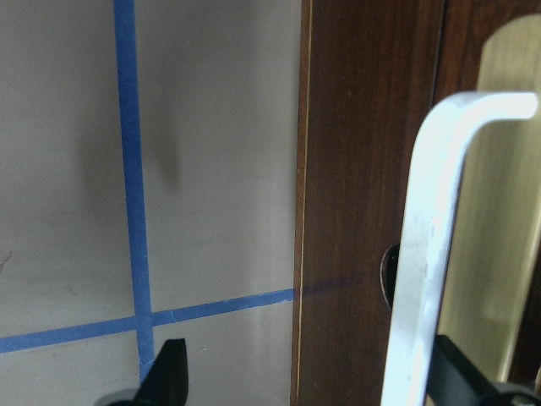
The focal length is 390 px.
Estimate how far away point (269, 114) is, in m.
0.252
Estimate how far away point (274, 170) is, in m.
0.263
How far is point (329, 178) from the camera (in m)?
0.232
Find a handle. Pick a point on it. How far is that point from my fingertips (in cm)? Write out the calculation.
Where the fingertips would meet: pixel (303, 345), depth ≈ 16.0 cm
Handle: pixel (450, 127), depth ≈ 10.6 cm
Ahead = object depth − fingertip depth = 10.6 − 16.0 = -5.4 cm
Right of the fingertips ≈ 3.5 cm
Down from the fingertips ≈ -7.8 cm
Total distance = √(ahead² + right² + down²) = √((-5.4)² + 3.5² + (-7.8)²) = 10.1 cm
